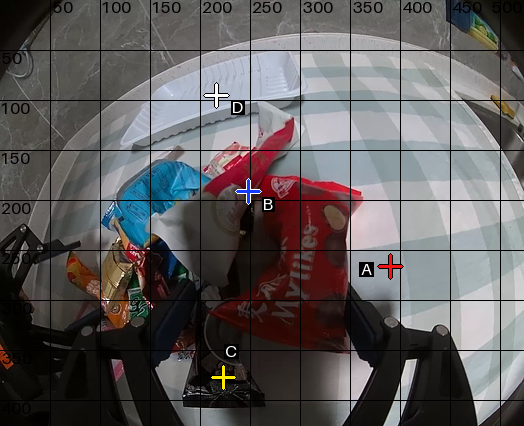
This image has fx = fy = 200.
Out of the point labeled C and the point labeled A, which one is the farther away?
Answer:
The point labeled A
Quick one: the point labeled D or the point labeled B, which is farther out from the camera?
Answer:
The point labeled D
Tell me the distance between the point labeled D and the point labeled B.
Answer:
263mm
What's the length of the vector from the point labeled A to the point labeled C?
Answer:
130mm
